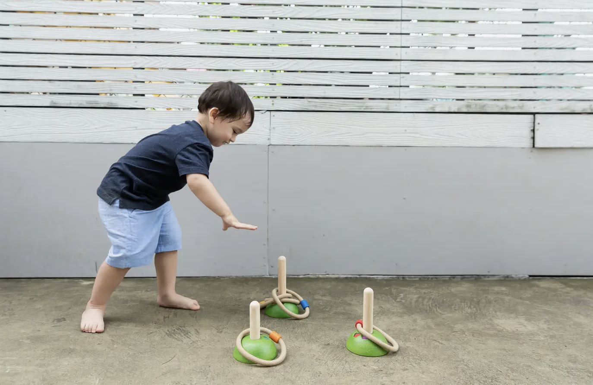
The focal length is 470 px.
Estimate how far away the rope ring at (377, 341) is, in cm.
203.9
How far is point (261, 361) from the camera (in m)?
1.95
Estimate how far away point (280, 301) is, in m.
2.51
